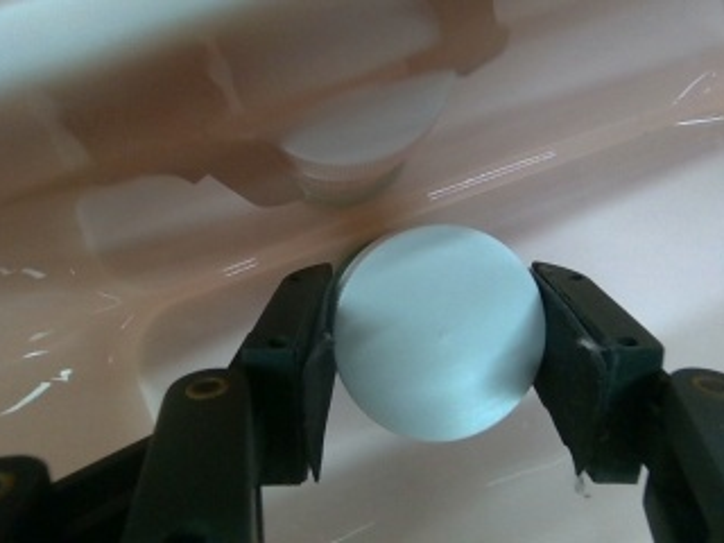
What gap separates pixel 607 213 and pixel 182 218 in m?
0.125

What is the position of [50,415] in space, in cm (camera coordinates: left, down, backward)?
(8.8, 4.1, -14.3)

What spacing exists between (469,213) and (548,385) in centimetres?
6.6

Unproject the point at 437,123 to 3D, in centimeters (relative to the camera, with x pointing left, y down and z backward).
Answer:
(-2.2, -4.2, -13.9)

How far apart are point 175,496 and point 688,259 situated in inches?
6.15

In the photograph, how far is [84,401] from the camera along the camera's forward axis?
0.143 metres

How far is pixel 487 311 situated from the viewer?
88 mm

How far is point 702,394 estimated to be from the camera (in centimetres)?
6.3

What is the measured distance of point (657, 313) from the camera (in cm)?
14.7

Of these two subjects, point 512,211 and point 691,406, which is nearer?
point 691,406

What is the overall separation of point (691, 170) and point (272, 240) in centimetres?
12.8

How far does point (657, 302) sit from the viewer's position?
0.147 m

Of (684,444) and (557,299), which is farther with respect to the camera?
(557,299)

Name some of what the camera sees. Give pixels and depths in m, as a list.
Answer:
- pale round disc [437, 340]: 0.088 m

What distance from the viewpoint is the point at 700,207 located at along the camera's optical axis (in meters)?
0.146

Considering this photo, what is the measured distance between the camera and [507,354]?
8.9 centimetres

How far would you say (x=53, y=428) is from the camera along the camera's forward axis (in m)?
0.143

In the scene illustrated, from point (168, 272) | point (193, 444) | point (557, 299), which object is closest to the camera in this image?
point (193, 444)
